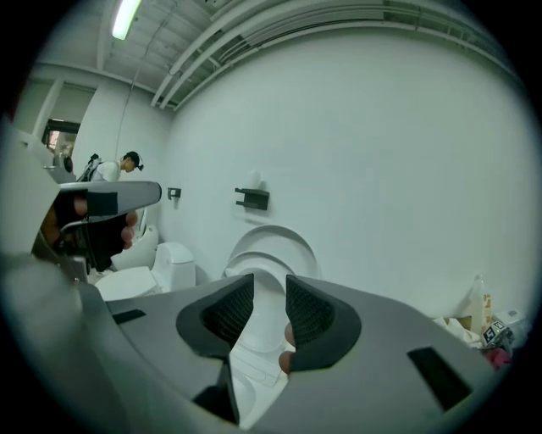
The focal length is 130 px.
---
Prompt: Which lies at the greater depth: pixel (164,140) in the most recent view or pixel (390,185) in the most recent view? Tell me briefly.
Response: That's pixel (164,140) in the most recent view.

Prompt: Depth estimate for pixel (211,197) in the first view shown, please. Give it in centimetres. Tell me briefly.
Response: The depth is 90 cm.

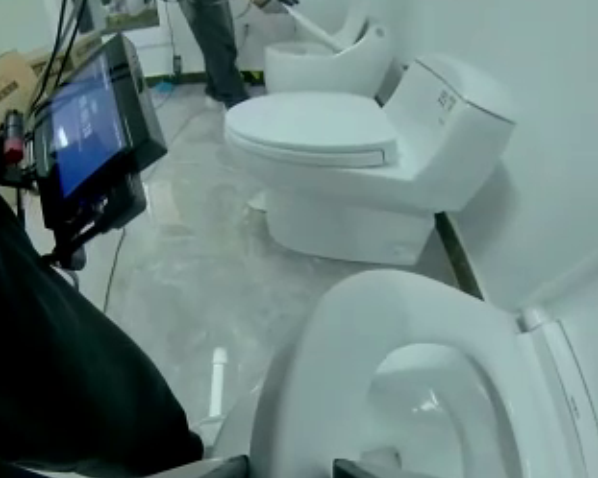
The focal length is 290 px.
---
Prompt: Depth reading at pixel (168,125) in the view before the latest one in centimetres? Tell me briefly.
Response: It's roughly 154 cm from the lens.

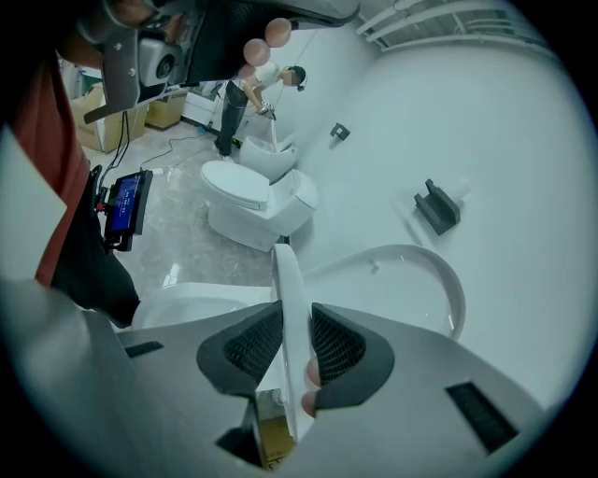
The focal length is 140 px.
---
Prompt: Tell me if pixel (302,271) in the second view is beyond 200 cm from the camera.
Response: No

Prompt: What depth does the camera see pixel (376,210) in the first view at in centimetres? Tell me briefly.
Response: Depth: 42 cm.

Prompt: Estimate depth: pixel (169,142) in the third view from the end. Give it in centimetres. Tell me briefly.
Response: 152 cm.

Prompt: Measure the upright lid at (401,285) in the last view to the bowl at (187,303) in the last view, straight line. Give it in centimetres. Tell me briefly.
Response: I'd say 62 cm.

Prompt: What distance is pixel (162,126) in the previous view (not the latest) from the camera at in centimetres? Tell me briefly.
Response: Looks like 156 cm.

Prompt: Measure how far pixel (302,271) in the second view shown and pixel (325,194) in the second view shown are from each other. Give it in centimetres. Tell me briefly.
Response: The distance is about 28 cm.

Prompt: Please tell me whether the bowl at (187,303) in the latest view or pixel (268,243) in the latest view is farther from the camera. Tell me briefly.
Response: The more distant is pixel (268,243) in the latest view.

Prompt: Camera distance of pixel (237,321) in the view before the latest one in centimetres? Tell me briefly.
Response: I'd estimate 80 cm.

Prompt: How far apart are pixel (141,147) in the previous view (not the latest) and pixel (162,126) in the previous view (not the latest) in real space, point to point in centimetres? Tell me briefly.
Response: 167 cm or so.

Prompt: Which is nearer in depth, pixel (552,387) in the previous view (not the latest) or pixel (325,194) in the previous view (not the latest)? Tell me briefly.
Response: pixel (552,387) in the previous view (not the latest)

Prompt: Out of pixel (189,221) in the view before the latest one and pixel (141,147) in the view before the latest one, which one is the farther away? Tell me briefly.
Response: It would be pixel (189,221) in the view before the latest one.

